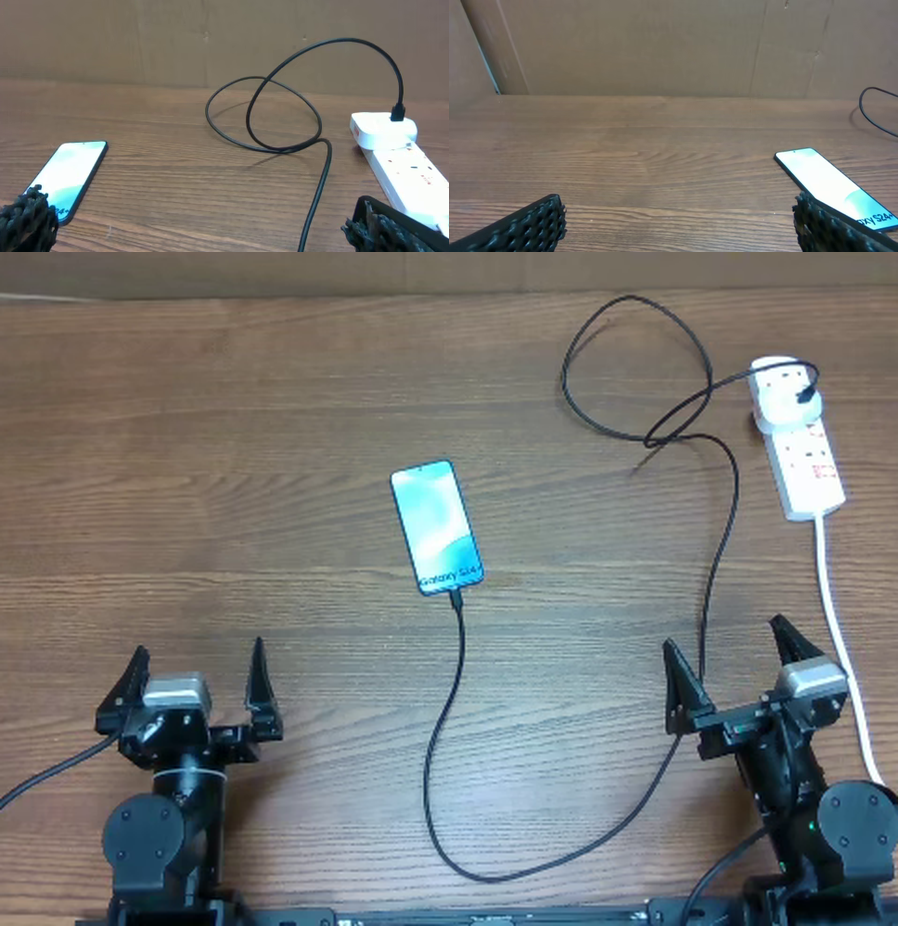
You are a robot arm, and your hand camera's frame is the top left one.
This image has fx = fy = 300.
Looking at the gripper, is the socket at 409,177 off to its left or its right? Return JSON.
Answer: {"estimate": "right"}
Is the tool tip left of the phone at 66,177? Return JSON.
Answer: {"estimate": false}
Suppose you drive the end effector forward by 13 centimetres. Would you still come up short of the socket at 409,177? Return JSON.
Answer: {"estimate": true}
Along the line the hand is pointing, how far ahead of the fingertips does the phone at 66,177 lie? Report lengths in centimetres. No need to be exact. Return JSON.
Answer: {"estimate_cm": 24}
